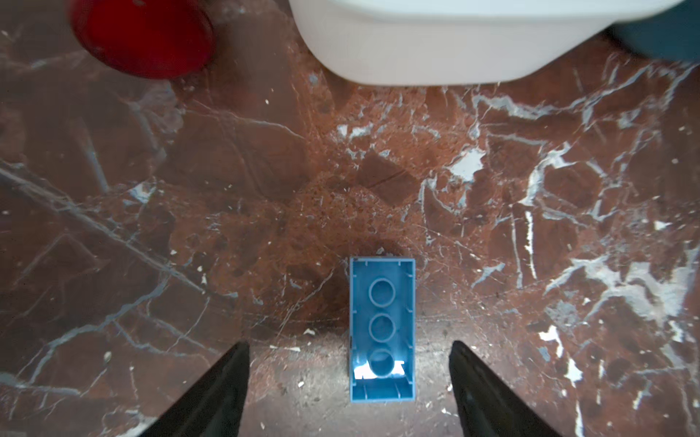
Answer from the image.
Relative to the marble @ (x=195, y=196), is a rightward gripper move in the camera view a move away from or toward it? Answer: away from
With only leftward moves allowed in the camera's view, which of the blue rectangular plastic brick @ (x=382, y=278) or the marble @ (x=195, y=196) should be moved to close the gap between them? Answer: the blue rectangular plastic brick
